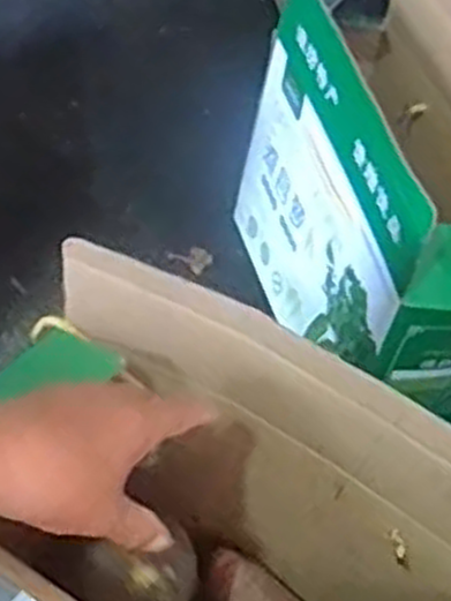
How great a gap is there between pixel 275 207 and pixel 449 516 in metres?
0.539

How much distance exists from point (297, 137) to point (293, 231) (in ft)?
0.314

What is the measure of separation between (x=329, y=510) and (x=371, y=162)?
0.316 meters

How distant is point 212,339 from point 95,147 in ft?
2.315

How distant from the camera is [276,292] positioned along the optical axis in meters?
1.024

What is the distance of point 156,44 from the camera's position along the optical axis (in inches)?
49.61

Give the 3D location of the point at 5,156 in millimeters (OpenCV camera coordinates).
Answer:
(-278, -181, 1144)

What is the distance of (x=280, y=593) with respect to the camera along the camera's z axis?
65.0cm

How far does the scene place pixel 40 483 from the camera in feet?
1.240

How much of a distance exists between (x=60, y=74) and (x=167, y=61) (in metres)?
0.145

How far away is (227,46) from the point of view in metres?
1.247

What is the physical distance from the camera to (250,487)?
0.612 metres

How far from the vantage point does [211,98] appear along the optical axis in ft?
3.961

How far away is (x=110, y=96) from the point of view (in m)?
1.212

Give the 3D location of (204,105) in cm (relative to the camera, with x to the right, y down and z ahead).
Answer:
(-2.9, -25.2, 120.3)

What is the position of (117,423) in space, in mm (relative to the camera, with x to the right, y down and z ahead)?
(-49, 55, 406)

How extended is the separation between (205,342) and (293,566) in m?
0.207

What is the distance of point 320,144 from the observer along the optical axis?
34.60 inches
